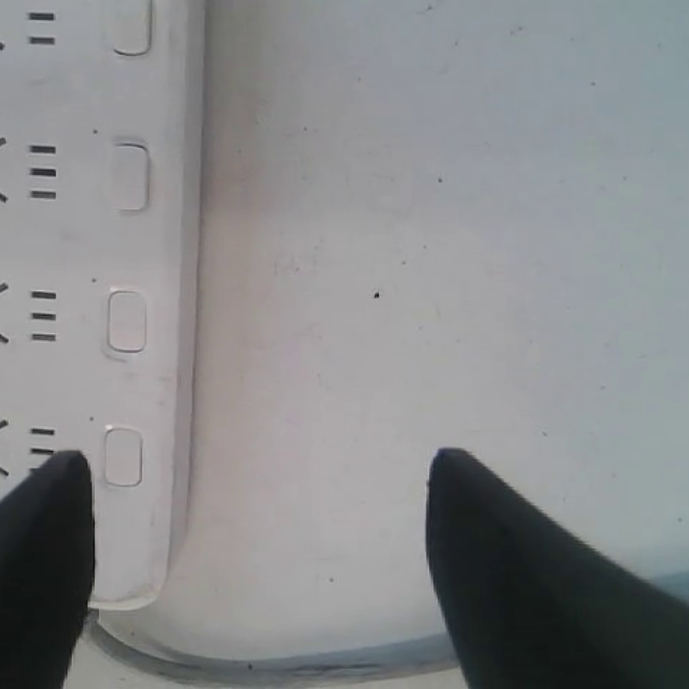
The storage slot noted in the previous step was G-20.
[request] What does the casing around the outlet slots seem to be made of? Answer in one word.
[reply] Plastic
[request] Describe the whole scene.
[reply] A white power strip with a row of buttons lies along the left side of a pale, speckled surface with a curved edge. Two dark gripper fingers reach in from the bottom of the view. The rest of the surface is mostly empty.
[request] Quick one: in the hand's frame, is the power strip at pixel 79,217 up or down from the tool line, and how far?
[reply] Go 0.024 metres up.
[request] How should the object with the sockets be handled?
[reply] Keep it dry; grip its sides.
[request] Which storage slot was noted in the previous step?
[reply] The storage slot noted was G-20.
